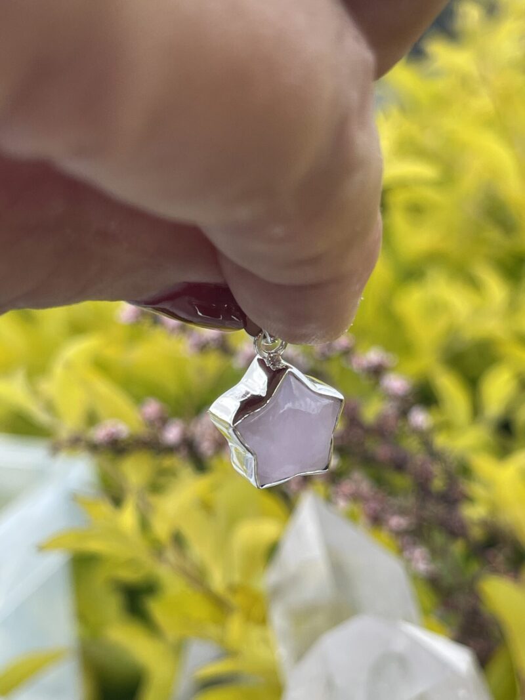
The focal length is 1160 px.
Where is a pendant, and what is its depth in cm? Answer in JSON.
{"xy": [278, 419], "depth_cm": 14.2}
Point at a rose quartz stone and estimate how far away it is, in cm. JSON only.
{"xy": [291, 432], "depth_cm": 14.2}
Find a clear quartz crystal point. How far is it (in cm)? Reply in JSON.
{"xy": [329, 580], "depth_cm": 20.4}
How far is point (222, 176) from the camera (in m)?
0.102
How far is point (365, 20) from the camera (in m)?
0.106
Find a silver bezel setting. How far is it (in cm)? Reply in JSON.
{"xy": [259, 399], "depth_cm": 14.1}
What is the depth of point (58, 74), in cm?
9.8
